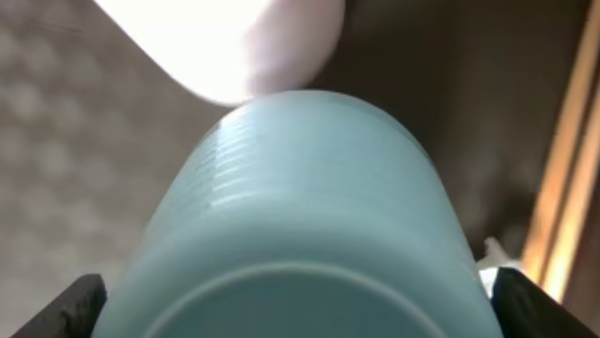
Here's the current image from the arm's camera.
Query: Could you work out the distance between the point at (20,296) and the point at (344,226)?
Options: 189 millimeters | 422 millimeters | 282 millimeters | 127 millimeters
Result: 189 millimeters
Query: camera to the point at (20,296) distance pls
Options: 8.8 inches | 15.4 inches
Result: 8.8 inches
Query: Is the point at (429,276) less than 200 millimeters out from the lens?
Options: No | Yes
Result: Yes
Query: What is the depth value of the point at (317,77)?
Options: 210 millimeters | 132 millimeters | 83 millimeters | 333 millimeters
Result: 210 millimeters
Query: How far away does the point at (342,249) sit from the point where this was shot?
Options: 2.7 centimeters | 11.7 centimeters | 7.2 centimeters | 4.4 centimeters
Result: 7.2 centimeters
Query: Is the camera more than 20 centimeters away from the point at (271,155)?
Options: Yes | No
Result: No
